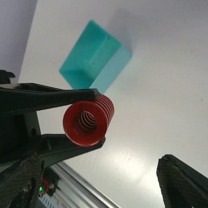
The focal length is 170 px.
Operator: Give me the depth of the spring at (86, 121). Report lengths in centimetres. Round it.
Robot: Estimated at 12 centimetres.
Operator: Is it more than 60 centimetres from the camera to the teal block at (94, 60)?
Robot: no
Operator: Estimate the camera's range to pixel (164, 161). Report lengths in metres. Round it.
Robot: About 0.09 metres from the camera.
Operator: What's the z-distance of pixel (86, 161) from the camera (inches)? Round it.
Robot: About 17 inches.
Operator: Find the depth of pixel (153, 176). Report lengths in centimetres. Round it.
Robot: 34 centimetres, roughly.
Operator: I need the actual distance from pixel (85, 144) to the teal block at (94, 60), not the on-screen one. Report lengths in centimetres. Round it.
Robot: Somewhere around 35 centimetres.
